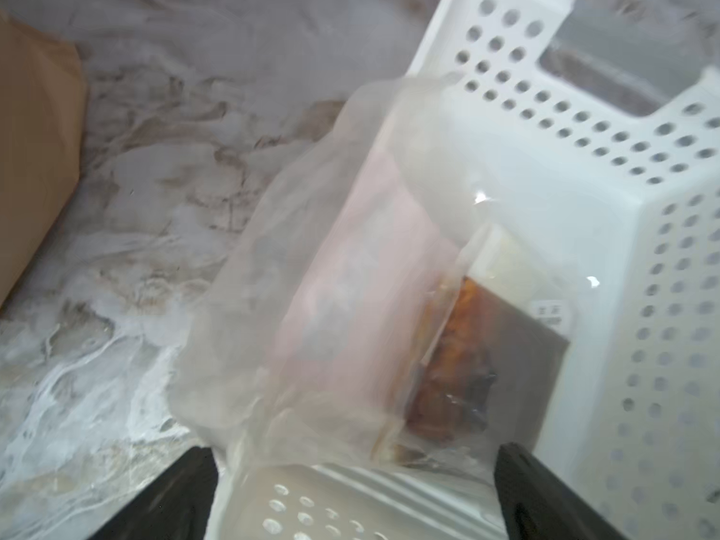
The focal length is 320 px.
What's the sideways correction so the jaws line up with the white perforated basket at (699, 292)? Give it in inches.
right 8 inches
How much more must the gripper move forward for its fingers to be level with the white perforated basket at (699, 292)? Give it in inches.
approx. 4 inches
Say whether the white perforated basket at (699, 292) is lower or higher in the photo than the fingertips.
higher
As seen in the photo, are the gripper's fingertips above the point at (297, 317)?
no
